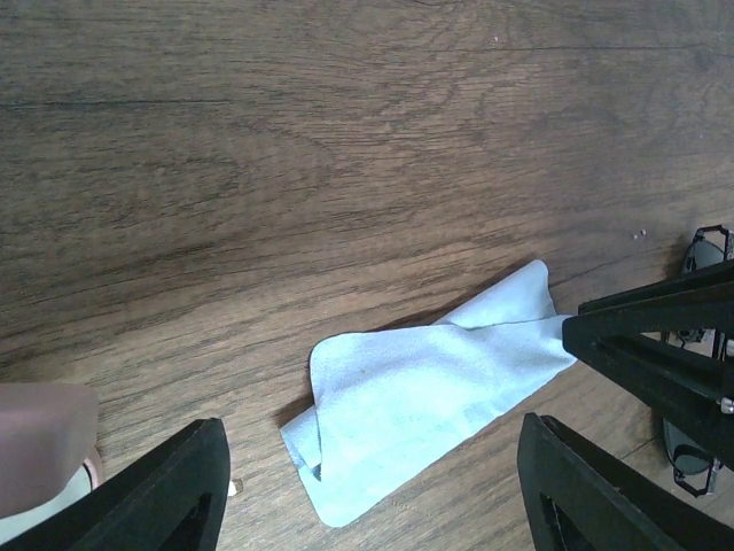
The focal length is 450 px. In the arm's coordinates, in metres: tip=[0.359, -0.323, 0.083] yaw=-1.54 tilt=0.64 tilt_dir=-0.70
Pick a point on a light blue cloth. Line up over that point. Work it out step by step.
Light blue cloth: pixel (401, 395)
Going straight down, the gripper lands at: (283, 382)
Error right in the picture ≈ 0.043 m
Error up in the picture ≈ -0.007 m
Picture right, in the arm's axes = (cos(yaw), sin(yaw)) = (cos(-1.54), sin(-1.54)) = (0.031, -1.000)
Picture up, in the arm's axes = (-sin(yaw), cos(yaw)) = (1.000, 0.031)
Move = error right · picture right + error up · picture up = 0.043 · (0.031, -1.000) + (-0.007) · (1.000, 0.031) = (-0.006, -0.043) m
New position = tip + move = (0.359, -0.323) + (-0.006, -0.043) = (0.353, -0.366) m
Distance to move = √((-0.006)² + (-0.043)²) = 0.043 m
Lined up already (within 0.02 m)? 0.043 ≥ 0.02, so no
